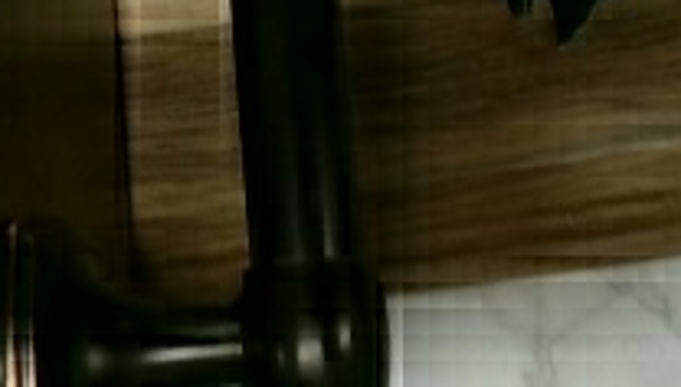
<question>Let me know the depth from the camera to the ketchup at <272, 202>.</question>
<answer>Not in this picture.</answer>
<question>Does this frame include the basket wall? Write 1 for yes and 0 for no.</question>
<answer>0</answer>
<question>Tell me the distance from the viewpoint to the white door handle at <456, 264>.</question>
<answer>Can't see any white door handle.</answer>
